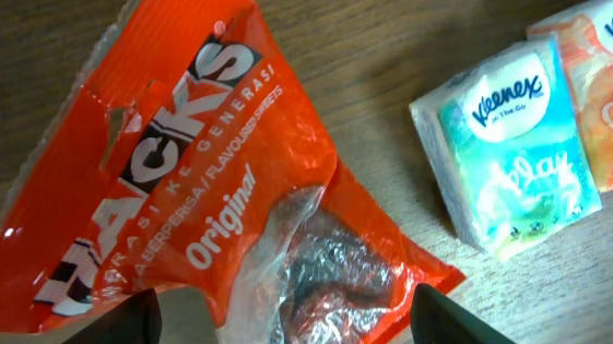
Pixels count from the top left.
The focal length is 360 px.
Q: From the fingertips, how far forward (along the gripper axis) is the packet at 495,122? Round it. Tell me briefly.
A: Close to 5 cm.
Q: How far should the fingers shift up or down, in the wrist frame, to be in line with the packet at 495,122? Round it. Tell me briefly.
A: A correction of 4 cm up.
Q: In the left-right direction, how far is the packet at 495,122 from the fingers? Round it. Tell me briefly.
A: Around 7 cm to the right.
